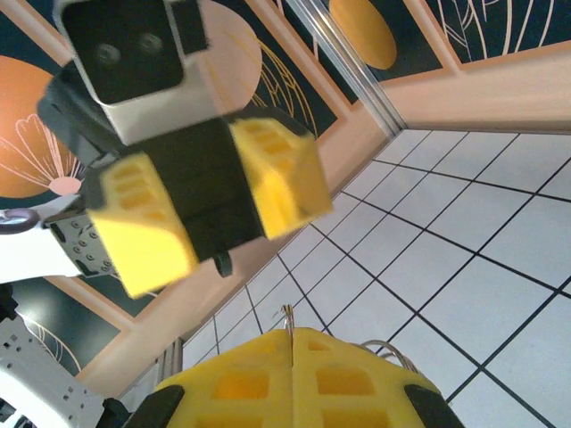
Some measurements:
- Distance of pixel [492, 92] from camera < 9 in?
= no
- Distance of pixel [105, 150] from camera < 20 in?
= yes
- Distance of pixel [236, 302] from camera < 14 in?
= no
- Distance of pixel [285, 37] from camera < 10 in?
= no
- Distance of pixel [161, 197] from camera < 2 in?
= no
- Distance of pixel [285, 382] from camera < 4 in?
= yes
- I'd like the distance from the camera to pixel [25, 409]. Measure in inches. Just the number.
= 16.8
